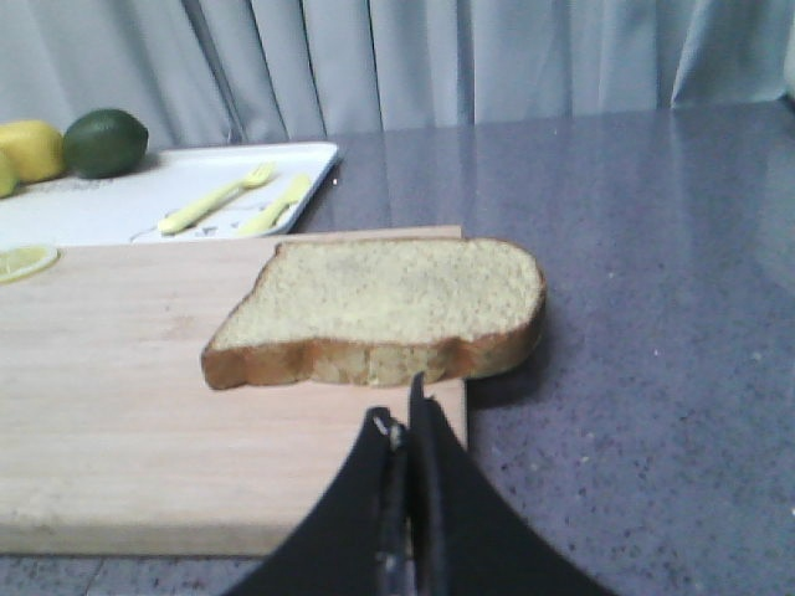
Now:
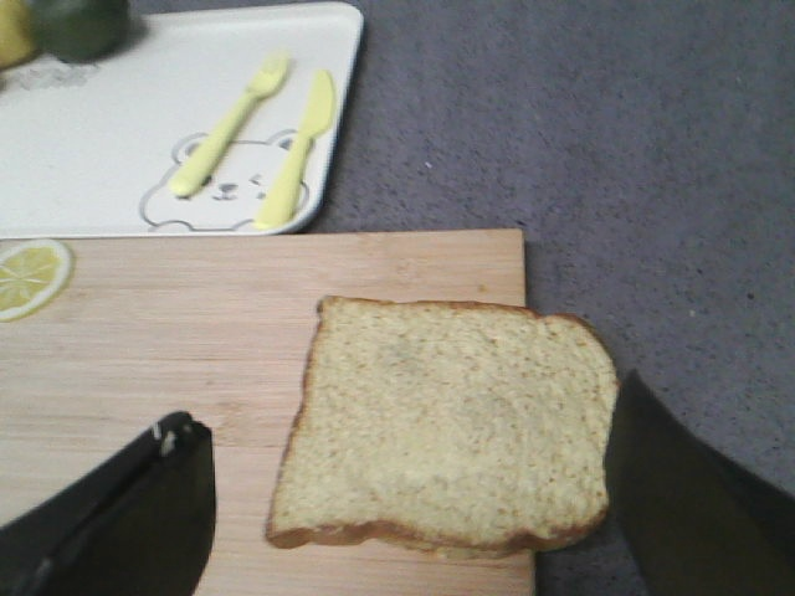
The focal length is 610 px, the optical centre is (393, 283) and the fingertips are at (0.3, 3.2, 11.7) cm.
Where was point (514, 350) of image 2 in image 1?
[448, 256]
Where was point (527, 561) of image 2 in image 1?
[458, 386]
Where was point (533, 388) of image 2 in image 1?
[463, 271]
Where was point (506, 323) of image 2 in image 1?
[441, 245]
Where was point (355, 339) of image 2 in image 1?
[307, 259]
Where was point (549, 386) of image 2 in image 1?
[477, 270]
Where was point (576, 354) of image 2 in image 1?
[502, 255]
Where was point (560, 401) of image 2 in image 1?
[486, 276]
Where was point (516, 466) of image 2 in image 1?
[445, 306]
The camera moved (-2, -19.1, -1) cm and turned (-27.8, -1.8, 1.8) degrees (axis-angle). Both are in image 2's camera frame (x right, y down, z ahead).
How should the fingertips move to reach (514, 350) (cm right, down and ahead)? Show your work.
Same point in image 1: (448, 256)
Lens distortion: small
With the camera's turn undone = (448, 256) rotated by (27.8, 1.8, -1.8) degrees = (472, -77)
Parallax in y = -77 - 350 = -427 px
Pixels from centre = -77 - 283 = -360 px
Depth = (focal length * move down - pixels from centre * move ahead) / parallax = (610 * (-19.1) - (-360) * (-1)) / (-427) = (-11651 - 360) / (-427) = -12011 / (-427) = 28.1 cm
Right of the camera = (x - centre x) * depth / focal length = (514 - 393) * 28.1 / 610 = 5.6 cm
Down from the camera = (y - centre y) * depth / focal length = (350 - 283) * 28.1 / 610 = 3.1 cm
From the fingertips = (right, down, depth) - fingertips = (5.6, 3.1, 28.1) - (0.3, 3.2, 11.7) = (5.3, -0.1, 16.4) cm
Would closing now pinch that exact spot? no
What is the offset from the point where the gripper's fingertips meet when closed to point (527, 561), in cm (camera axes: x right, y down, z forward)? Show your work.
Same point in image 1: (458, 386)
Lens distortion: small
With the camera's turn undone = (458, 386) rotated by (27.8, 1.8, -1.8) degrees = (479, 79)
Parallax in y = 79 - 561 = -482 px
Pixels from centre = 79 - 283 = -204 px
Depth = (focal length * move down - pixels from centre * move ahead) / parallax = (610 * (-19.1) - (-204) * (-1)) / (-482) = (-11651 - 204) / (-482) = -11855 / (-482) = 24.6 cm
Right of the camera ≈ 5.4 cm
Down from the camera ≈ 11.1 cm
From the fingertips = (right, down, depth) - fingertips = (5.4, 11.1, 24.6) - (0.3, 3.2, 11.7) = (5.1, 7.9, 12.9) cm
Would closing now pinch that exact spot? no
